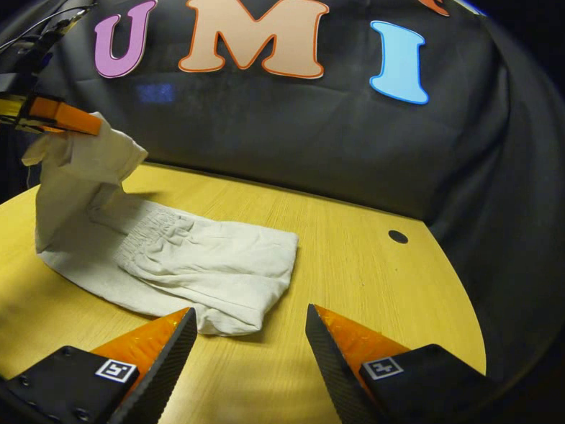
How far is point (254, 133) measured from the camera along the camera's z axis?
1.889 ft

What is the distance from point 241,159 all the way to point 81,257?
0.488 meters

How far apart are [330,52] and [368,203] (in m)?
0.479

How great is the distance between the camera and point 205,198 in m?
0.541

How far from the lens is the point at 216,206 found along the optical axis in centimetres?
51.8

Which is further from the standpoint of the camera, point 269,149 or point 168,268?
point 269,149

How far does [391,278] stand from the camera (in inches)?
15.07

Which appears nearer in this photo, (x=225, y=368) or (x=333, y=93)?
(x=225, y=368)

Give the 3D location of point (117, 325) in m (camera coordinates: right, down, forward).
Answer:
(-0.191, 0.157, 0.191)

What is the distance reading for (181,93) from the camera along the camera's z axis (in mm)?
513

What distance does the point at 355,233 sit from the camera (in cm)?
51.0

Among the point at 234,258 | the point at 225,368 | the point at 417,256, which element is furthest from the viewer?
the point at 417,256

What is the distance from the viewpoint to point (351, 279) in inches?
14.48

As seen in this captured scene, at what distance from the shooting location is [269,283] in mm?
269

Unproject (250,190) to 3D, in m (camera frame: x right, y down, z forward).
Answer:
(-0.086, -0.067, 0.625)

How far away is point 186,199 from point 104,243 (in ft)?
0.853

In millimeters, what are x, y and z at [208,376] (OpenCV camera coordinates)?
(-70, 197, 175)

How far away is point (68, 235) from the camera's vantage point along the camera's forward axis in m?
0.267

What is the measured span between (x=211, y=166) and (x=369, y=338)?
649 mm

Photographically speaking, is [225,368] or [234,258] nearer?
[225,368]

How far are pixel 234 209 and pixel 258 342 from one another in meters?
0.350

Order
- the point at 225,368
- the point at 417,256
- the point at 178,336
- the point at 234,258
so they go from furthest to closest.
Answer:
the point at 417,256 → the point at 234,258 → the point at 225,368 → the point at 178,336

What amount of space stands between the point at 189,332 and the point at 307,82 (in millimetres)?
594
